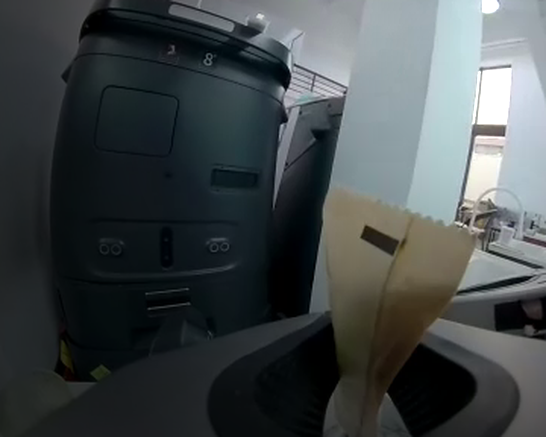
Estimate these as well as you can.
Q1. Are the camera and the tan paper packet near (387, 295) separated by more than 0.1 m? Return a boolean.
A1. false

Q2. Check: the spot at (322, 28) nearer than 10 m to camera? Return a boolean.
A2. true

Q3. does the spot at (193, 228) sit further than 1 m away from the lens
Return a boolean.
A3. false

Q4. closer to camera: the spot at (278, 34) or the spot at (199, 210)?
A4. the spot at (199, 210)

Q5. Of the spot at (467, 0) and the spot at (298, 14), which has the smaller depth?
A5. the spot at (467, 0)

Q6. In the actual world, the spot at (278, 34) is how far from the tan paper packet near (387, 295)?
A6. about 6.25 m

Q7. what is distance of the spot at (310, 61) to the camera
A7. about 4.87 m

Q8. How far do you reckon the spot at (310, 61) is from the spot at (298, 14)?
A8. about 1.18 m

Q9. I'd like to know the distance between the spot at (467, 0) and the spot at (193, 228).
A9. about 0.80 m

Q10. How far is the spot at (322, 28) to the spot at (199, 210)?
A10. about 6.10 m

